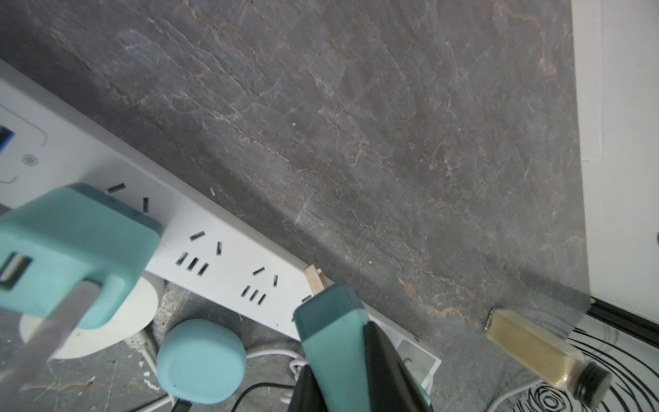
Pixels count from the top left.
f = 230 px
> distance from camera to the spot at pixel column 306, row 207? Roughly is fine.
around 0.19 metres
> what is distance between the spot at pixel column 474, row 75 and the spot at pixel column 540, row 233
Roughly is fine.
around 0.32 metres
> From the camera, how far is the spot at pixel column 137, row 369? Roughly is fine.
around 0.18 metres
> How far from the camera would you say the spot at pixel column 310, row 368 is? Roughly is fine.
around 0.08 metres
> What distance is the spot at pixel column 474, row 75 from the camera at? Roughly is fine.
around 0.21 metres
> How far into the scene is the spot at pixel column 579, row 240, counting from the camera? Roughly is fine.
around 0.45 metres
